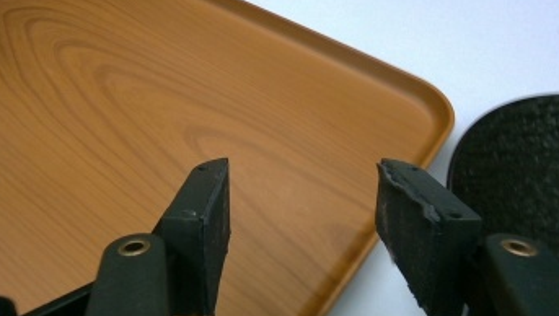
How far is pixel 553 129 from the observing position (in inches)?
7.83

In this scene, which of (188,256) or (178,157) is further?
(178,157)

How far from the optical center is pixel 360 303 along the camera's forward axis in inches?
5.60

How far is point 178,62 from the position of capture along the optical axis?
0.799 ft

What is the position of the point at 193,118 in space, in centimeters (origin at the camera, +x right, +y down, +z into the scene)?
(-5.1, -2.3, 20.8)

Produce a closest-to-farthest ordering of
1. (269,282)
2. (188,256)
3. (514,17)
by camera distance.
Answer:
(188,256) → (269,282) → (514,17)

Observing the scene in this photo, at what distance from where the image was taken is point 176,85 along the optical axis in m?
0.227

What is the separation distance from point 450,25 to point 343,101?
153 millimetres

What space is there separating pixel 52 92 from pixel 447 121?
0.239m

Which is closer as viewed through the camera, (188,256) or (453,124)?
(188,256)

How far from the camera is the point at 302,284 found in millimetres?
143

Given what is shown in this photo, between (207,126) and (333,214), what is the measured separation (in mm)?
88

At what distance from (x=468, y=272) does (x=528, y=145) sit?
0.515 feet

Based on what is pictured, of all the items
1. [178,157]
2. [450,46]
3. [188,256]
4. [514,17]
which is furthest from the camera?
[514,17]

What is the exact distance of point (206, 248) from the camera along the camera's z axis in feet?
0.236

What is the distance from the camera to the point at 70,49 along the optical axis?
248 millimetres

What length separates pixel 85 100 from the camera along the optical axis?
213 millimetres

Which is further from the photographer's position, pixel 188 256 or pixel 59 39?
pixel 59 39

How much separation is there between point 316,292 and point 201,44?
7.70 inches

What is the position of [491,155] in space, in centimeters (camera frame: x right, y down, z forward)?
(10.7, -0.1, 18.0)

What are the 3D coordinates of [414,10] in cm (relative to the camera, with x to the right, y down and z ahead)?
(12.0, -13.1, 31.8)

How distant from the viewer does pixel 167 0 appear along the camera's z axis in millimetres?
304

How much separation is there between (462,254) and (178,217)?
0.057 m
